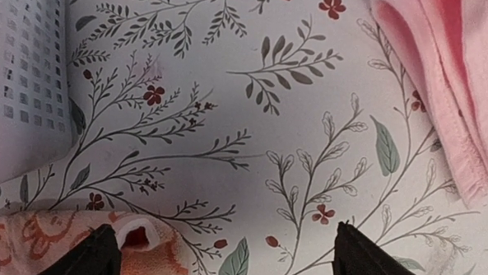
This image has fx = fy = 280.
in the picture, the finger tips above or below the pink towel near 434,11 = below
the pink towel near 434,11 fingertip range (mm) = 151
